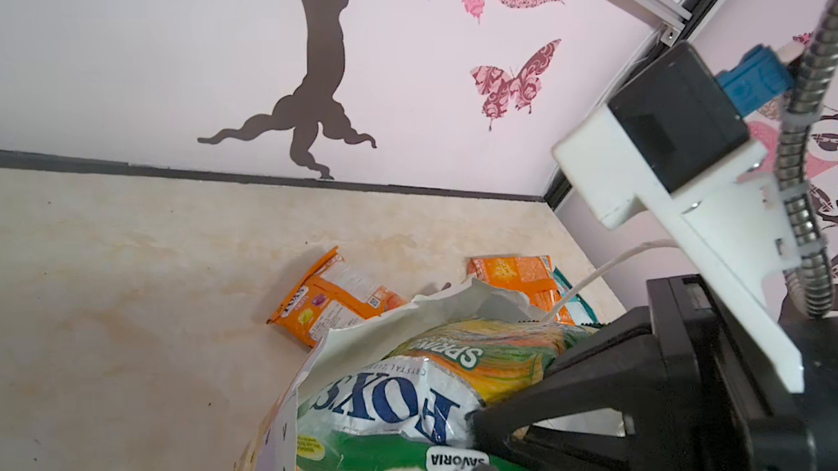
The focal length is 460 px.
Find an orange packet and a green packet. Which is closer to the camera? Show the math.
Orange packet: at (334, 297), depth ≈ 52.0 cm
Green packet: at (343, 460), depth ≈ 18.8 cm
Depths: 18.8 < 52.0
Answer: green packet
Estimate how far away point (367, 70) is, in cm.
65.6
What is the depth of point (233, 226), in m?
0.559
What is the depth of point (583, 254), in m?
0.962
